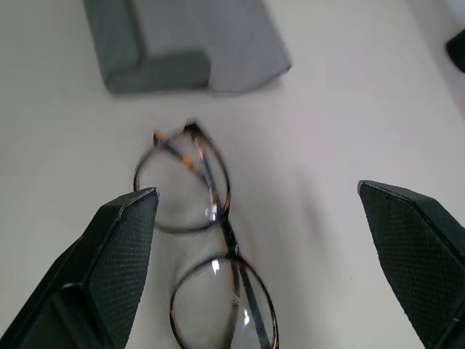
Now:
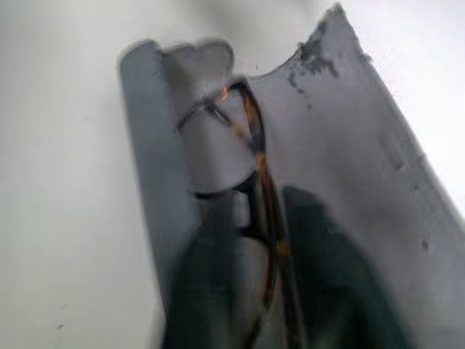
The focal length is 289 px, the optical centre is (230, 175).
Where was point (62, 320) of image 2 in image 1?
out of view
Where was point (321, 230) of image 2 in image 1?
on the gripper
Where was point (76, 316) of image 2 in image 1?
out of view
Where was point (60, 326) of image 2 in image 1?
out of view
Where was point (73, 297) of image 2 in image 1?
out of view
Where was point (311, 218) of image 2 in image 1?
on the gripper
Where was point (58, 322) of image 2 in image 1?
out of view
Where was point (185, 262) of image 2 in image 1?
on the gripper
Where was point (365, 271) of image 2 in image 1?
on the gripper
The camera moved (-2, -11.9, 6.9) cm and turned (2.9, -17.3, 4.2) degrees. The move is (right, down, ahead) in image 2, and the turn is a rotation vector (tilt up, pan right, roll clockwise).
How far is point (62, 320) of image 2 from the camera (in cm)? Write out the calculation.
Match in image 1: out of view, so can't triangulate
Estimated depth ~ 10.3 cm
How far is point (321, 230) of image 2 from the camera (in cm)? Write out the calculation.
Match in image 1: it moves with the camera, so can't triangulate
Estimated depth ~ 7.0 cm
